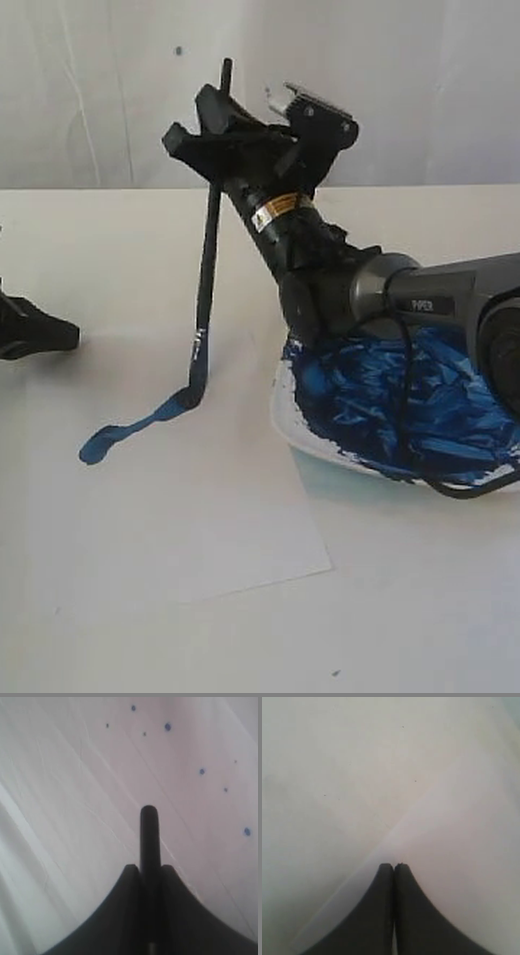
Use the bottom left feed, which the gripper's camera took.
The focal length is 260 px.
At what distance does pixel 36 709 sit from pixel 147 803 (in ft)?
0.963

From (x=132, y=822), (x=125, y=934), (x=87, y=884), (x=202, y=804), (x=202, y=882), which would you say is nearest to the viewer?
(x=125, y=934)

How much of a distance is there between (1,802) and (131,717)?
48.4 cm

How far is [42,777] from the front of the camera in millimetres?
590

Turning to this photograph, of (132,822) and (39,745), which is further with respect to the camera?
(39,745)

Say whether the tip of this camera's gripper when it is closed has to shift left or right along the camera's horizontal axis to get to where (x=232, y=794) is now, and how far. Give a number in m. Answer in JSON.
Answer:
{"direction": "right", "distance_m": 0.133}

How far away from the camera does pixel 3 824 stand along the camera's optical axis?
769mm

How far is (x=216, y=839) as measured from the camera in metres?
0.394

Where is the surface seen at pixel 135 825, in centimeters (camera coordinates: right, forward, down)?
(1.2, 48.1, -0.1)

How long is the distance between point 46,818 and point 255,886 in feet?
1.524

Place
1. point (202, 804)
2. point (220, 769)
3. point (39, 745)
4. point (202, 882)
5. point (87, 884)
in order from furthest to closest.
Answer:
1. point (87, 884)
2. point (39, 745)
3. point (202, 882)
4. point (202, 804)
5. point (220, 769)

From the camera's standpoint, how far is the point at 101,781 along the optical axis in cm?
49.2

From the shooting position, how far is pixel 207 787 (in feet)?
1.227

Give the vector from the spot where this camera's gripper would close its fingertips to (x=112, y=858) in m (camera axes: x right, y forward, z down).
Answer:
(-0.042, 0.427, 0.038)

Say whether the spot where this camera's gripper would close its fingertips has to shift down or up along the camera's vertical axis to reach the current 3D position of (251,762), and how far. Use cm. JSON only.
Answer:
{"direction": "up", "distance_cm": 10.9}

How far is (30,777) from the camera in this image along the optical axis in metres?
0.616

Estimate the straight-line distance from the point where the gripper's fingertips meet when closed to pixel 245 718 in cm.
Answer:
28.2

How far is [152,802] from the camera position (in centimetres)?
44.1

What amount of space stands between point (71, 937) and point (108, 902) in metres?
0.020

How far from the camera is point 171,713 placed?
368 millimetres

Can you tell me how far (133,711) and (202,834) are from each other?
0.715 feet

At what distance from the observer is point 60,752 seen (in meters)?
0.526

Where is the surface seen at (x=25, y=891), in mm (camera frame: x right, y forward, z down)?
(-312, 838, 199)

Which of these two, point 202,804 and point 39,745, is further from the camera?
point 39,745

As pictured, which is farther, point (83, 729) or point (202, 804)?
point (83, 729)

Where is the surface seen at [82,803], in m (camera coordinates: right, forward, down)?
(-0.096, 0.545, -0.046)

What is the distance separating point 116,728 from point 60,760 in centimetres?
15.6
